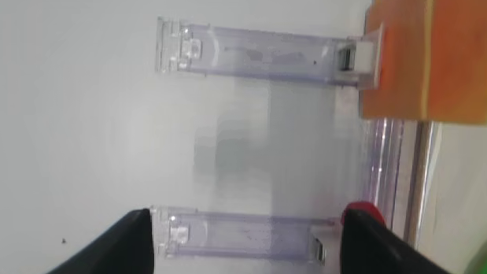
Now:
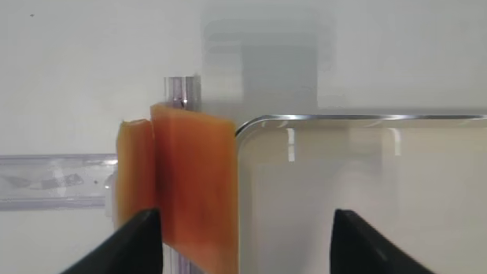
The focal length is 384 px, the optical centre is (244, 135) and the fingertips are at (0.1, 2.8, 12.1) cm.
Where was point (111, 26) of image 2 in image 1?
out of view
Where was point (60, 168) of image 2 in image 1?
[288, 45]
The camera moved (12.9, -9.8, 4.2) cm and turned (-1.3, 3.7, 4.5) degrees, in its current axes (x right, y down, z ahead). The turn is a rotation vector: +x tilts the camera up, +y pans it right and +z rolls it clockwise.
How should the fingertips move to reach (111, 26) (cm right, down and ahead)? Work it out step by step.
Same point in image 1: out of view, so can't triangulate
Depth by eye ≈ 24.6 cm
Right of the camera = (x − centre x) × depth ÷ focal length = (111 − 244) × 24.6 ÷ 384 = -8.5 cm
Down from the camera = (y − centre y) × depth ÷ focal length = (26 − 135) × 24.6 ÷ 384 = -7.0 cm
Offset = (right, down, depth) − fingertips = (-8.5, -7.0, 24.6) − (0.1, 2.8, 12.1) = (-8.6, -9.8, 12.5) cm
Between the fingers? no
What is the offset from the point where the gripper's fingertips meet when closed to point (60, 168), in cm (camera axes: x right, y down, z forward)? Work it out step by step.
Same point in image 1: (288, 45)
Lens distortion: small
With the camera's turn undone = (288, 45) rotated by (1.3, -3.7, -4.5) degrees = (256, 34)
Shift in x = 256 − 60 = 196 px
Pixels from centre = 256 − 244 = 12 px
Depth = (focal length × move right − pixels from centre × move ahead) ÷ shift = (384 × 12.9 − 12 × 4.2) ÷ 196 = (4953.6 − 50.4) ÷ 196 = 4903.2 ÷ 196 = 25.0 cm
Right of the camera = (x − centre x) × depth ÷ focal length = (60 − 244) × 25.0 ÷ 384 = -12.0 cm
Down from the camera = (y − centre y) × depth ÷ focal length = (168 − 135) × 25.0 ÷ 384 = 2.1 cm
Offset = (right, down, depth) − fingertips = (-12.0, 2.1, 25.0) − (0.1, 2.8, 12.1) = (-12.1, -0.7, 12.9) cm
Between the fingers? no
